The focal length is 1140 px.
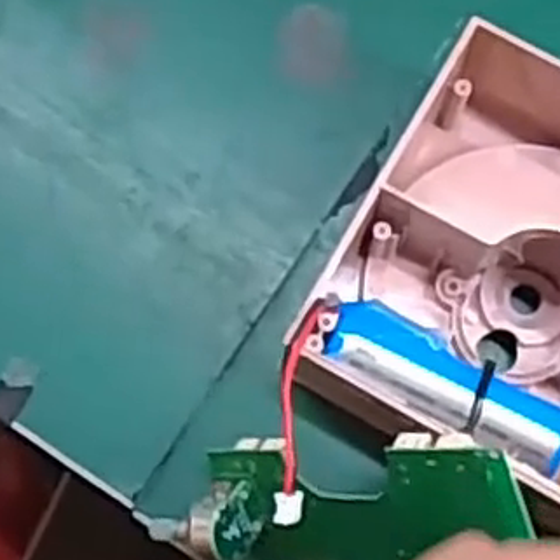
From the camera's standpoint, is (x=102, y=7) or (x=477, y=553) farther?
(x=102, y=7)

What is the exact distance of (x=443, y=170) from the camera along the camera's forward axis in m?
0.33

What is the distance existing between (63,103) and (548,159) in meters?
0.14

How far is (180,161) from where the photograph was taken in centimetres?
33.7

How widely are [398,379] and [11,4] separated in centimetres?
16.5

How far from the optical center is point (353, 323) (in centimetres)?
29.9

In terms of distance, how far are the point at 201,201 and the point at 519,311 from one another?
9.6 cm

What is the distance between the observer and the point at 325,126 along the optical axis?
34.1 cm

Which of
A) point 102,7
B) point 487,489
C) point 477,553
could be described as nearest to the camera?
point 477,553

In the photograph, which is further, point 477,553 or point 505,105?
point 505,105

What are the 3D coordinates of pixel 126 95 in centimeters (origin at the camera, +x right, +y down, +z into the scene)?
(-4.6, -5.6, 34.2)

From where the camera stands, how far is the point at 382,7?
1.138 feet

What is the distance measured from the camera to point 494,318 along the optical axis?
1.043ft

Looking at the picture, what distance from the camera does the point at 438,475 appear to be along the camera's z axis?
0.876 feet

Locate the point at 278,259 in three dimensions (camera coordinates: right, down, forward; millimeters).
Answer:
(-1, -6, 333)

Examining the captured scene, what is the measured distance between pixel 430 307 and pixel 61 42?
0.14 m

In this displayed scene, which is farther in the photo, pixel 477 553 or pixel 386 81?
pixel 386 81

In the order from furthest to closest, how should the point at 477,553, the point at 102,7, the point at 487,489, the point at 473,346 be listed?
the point at 102,7 > the point at 473,346 > the point at 487,489 > the point at 477,553

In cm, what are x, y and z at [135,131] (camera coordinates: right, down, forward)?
(-4.3, -4.4, 33.9)

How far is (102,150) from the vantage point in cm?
33.9

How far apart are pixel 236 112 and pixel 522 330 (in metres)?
0.11

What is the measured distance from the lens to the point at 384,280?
0.32 m

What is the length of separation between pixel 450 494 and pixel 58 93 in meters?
0.17
